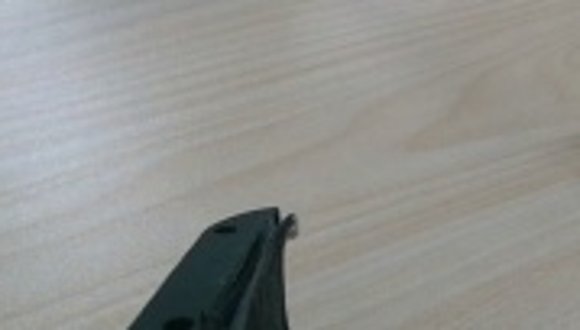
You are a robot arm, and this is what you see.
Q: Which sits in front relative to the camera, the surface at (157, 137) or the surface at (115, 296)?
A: the surface at (115, 296)
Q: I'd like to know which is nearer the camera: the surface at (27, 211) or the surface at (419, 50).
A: the surface at (27, 211)
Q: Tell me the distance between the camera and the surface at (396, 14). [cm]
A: 26.2 centimeters
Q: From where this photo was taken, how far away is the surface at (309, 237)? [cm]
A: 17.3 centimeters
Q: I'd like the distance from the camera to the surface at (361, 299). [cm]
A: 15.6 centimeters
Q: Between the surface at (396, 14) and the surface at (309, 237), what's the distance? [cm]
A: 12.1 centimeters
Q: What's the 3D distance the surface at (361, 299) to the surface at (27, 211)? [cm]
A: 8.7 centimeters
